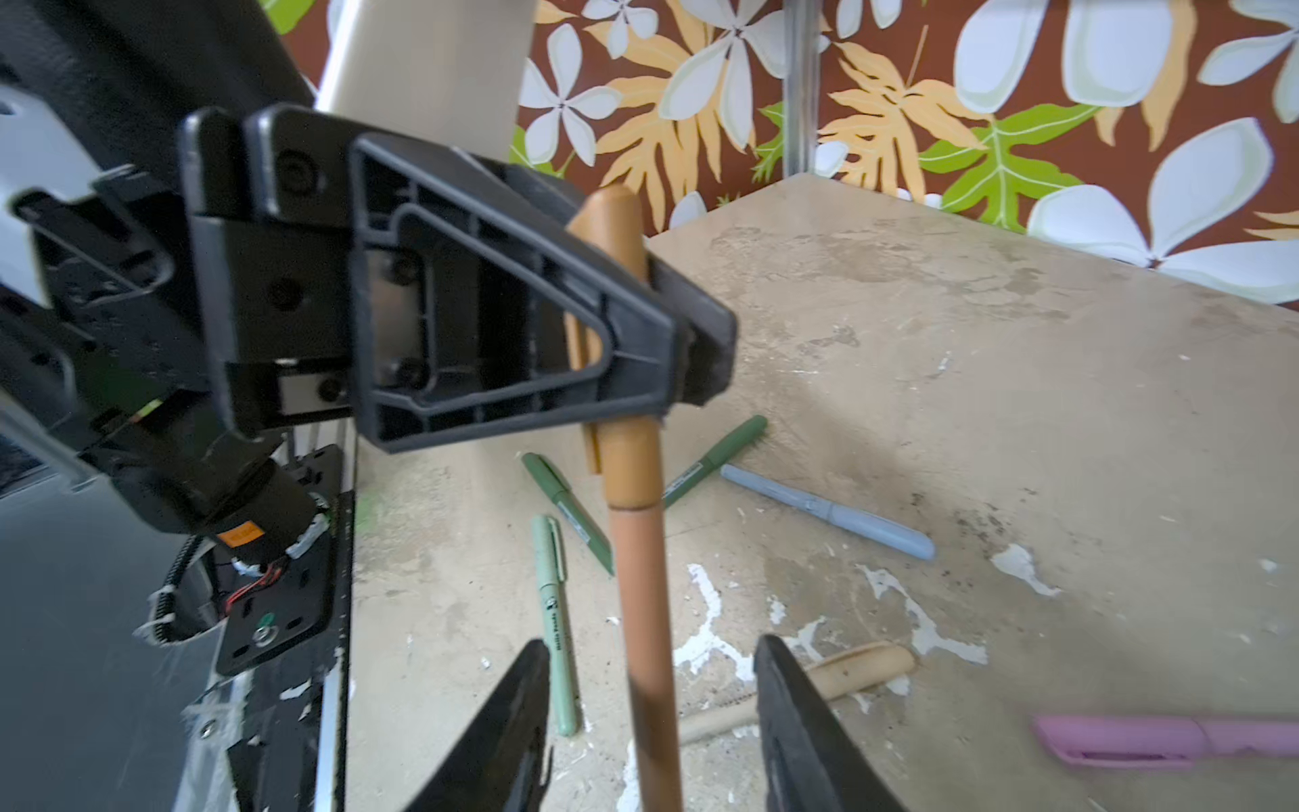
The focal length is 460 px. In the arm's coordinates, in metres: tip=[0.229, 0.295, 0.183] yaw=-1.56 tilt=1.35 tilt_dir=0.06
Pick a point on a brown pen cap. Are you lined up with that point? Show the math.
Brown pen cap: pixel (622, 450)
Where the gripper would land, going straight down: (643, 664)
Gap right in the picture ~ 0.002 m
Gap up in the picture ~ 0.022 m
Picture right, in the arm's axes = (cos(yaw), sin(yaw)) = (cos(-1.56), sin(-1.56)) = (0.011, -1.000)
Picture up, in the arm's axes = (-sin(yaw), cos(yaw)) = (1.000, 0.011)
Move = gap right * picture right + gap up * picture up = 0.002 * (0.011, -1.000) + 0.022 * (1.000, 0.011) = (0.022, -0.002) m
New position = tip + move = (0.229, 0.295) + (0.022, -0.002) = (0.251, 0.293) m
Length of the move = sqrt(0.022**2 + (-0.002)**2) = 0.022 m
Lined up (within 0.02 m)? 0.022 >= 0.02, so no
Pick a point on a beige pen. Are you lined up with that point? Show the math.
Beige pen: pixel (842, 668)
Where the gripper would land, going straight down: (643, 664)
Gap right in the picture ~ 0.071 m
Gap up in the picture ~ 0.056 m
Picture right, in the arm's axes = (cos(yaw), sin(yaw)) = (cos(-1.56), sin(-1.56)) = (0.011, -1.000)
Picture up, in the arm's axes = (-sin(yaw), cos(yaw)) = (1.000, 0.011)
Move = gap right * picture right + gap up * picture up = 0.071 * (0.011, -1.000) + 0.056 * (1.000, 0.011) = (0.057, -0.070) m
New position = tip + move = (0.229, 0.295) + (0.057, -0.070) = (0.286, 0.225) m
Length of the move = sqrt(0.057**2 + (-0.070)**2) = 0.090 m
Lined up (within 0.02 m)? 0.090 >= 0.02, so no
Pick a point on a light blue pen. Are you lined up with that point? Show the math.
Light blue pen: pixel (829, 511)
Where the gripper would land, going straight down: (643, 664)
Gap right in the picture ~ 0.090 m
Gap up in the picture ~ 0.142 m
Picture right, in the arm's axes = (cos(yaw), sin(yaw)) = (cos(-1.56), sin(-1.56)) = (0.011, -1.000)
Picture up, in the arm's axes = (-sin(yaw), cos(yaw)) = (1.000, 0.011)
Move = gap right * picture right + gap up * picture up = 0.090 * (0.011, -1.000) + 0.142 * (1.000, 0.011) = (0.143, -0.088) m
New position = tip + move = (0.229, 0.295) + (0.143, -0.088) = (0.372, 0.207) m
Length of the move = sqrt(0.143**2 + (-0.088)**2) = 0.168 m
Lined up (within 0.02 m)? 0.168 >= 0.02, so no
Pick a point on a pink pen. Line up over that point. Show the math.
Pink pen: pixel (1160, 739)
Where the gripper would land, going straight down: (643, 664)
Gap right in the picture ~ 0.186 m
Gap up in the picture ~ 0.020 m, ignoring height (the point only appears below the landing spot because of the viewpoint)
Picture right, in the arm's axes = (cos(yaw), sin(yaw)) = (cos(-1.56), sin(-1.56)) = (0.011, -1.000)
Picture up, in the arm's axes = (-sin(yaw), cos(yaw)) = (1.000, 0.011)
Move = gap right * picture right + gap up * picture up = 0.186 * (0.011, -1.000) + 0.020 * (1.000, 0.011) = (0.022, -0.186) m
New position = tip + move = (0.229, 0.295) + (0.022, -0.186) = (0.251, 0.109) m
Length of the move = sqrt(0.022**2 + (-0.186)**2) = 0.187 m
Lined up to begin with (within 0.02 m)? 0.187 >= 0.02, so no
